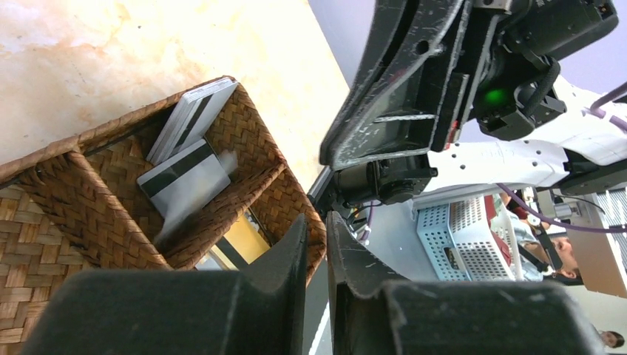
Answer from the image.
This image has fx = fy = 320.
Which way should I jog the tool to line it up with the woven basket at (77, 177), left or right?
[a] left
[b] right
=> a
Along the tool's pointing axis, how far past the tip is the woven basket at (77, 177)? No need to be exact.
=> 3 cm
